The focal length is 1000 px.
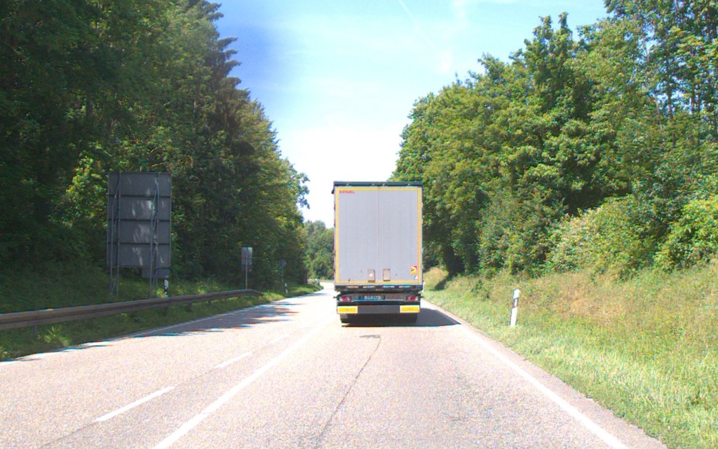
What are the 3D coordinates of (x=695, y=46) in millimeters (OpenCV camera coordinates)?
(9990, -5031, 29313)

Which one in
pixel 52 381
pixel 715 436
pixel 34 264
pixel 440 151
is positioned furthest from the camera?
pixel 440 151

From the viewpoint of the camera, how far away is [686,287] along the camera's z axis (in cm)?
2030

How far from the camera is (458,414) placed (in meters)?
10.9

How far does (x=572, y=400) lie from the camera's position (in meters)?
12.1

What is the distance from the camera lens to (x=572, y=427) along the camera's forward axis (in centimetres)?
1004

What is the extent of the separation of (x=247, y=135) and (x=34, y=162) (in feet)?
134

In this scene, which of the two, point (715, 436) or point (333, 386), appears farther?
point (333, 386)

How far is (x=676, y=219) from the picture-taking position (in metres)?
25.1

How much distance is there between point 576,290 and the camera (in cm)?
3384

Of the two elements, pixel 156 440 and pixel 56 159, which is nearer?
pixel 156 440

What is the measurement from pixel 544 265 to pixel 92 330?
26415mm

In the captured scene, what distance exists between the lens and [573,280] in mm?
36444

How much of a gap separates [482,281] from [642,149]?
37300 millimetres

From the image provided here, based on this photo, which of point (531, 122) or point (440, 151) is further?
point (440, 151)

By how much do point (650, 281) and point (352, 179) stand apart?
8.72 meters

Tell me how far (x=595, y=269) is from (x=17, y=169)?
62.8ft

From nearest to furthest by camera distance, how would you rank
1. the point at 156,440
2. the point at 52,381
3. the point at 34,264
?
the point at 156,440
the point at 52,381
the point at 34,264

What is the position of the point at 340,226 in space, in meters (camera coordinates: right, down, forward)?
(-0.52, 0.04, 27.69)

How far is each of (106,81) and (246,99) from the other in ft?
145

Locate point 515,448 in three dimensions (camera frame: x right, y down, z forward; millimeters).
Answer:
(1388, 1902, 8746)

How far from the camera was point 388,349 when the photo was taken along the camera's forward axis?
20.3 metres

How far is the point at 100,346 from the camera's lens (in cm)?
2272
